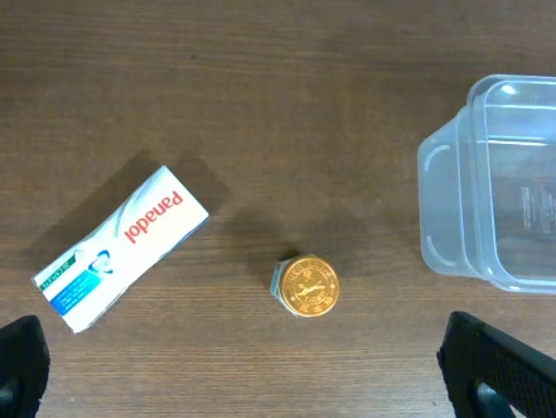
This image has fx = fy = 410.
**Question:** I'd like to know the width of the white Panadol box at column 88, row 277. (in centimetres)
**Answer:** Roughly 4.4 cm.

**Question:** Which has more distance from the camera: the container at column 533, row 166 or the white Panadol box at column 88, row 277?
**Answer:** The container is further.

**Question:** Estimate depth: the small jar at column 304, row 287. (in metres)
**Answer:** Somewhere near 0.268 m.

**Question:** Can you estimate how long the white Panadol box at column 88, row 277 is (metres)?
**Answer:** 0.119 m end to end.

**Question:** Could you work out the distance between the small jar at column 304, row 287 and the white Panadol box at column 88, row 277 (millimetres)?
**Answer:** Straight line: 146 mm.

